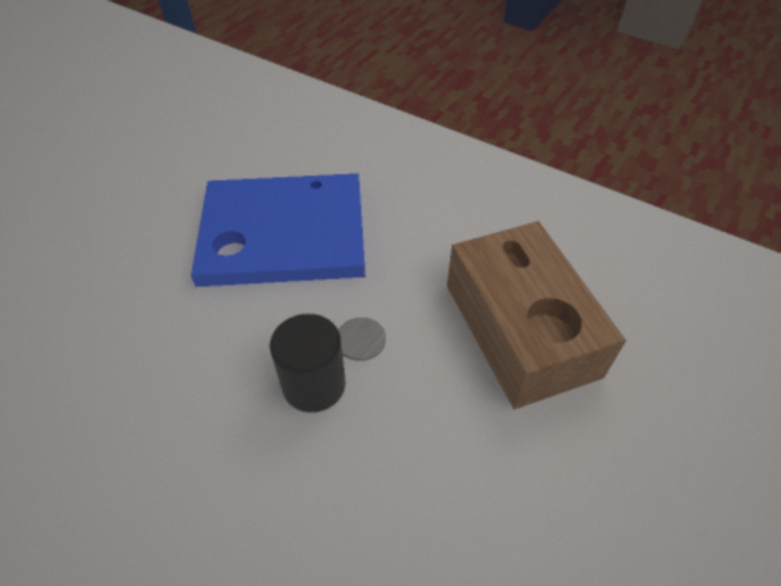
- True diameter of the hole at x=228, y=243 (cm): 2
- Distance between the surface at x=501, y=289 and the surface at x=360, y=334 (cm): 7
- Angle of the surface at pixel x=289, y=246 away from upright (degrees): 90
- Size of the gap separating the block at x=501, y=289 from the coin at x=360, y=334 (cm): 4
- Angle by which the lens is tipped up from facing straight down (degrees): 38
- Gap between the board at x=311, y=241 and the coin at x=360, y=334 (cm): 3
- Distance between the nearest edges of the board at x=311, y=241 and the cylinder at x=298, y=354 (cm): 5
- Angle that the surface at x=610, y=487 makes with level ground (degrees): 0
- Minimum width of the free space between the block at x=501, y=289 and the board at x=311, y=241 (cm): 4
